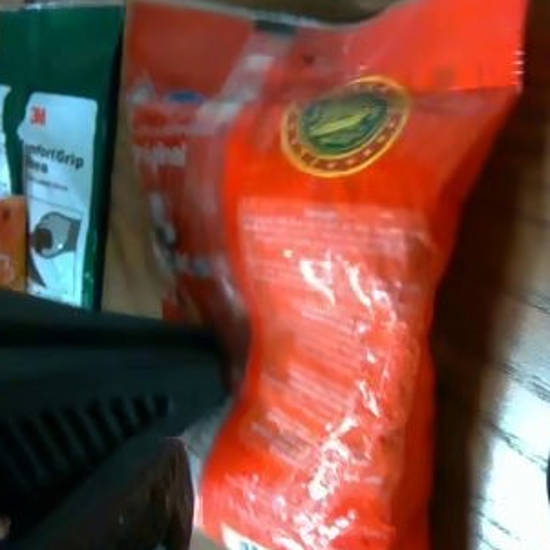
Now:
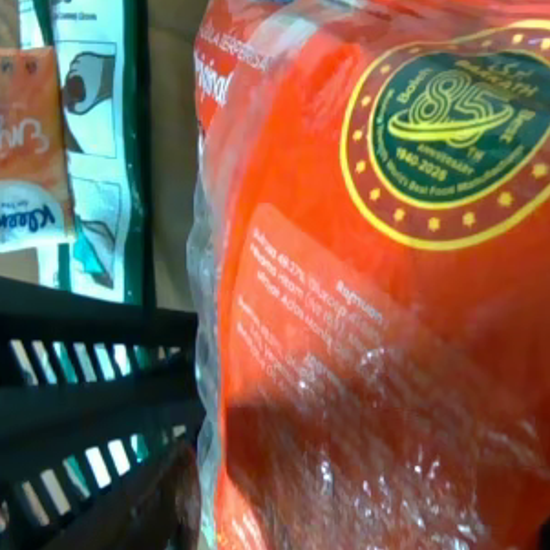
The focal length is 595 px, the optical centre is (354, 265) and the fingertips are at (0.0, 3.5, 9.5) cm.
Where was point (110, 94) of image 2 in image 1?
[74, 248]
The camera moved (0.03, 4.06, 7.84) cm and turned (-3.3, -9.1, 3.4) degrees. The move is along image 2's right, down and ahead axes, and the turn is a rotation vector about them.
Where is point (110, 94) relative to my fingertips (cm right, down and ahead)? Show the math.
Match in image 1: (74, 248)
Lens distortion: small
With the camera's turn undone = (74, 248) rotated by (3.3, 9.1, -3.4) degrees = (180, 229)
Disparity in y = 229 - 94 = 135 px
Pixels from centre = 229 - 265 = -36 px
Depth = (focal length * move down - pixels from centre * move ahead) / disparity = (595 * 4.06 - (-36) * 7.84) / 135 = (2415.7 - (-282.24)) / 135 = 2697.94 / 135 = 20.0 cm
Right of the camera = (x - centre x) * depth / focal length = (110 - 354) * 20.0 / 595 = -8.2 cm
Down from the camera = (y - centre y) * depth / focal length = (94 - 265) * 20.0 / 595 = -5.7 cm
From the fingertips = (right, down, depth) - fingertips = (-8.2, -5.7, 20.0) - (0.0, 3.5, 9.5) = (-8.2, -9.2, 10.5) cm
Would the fingertips close on that exact spot? no
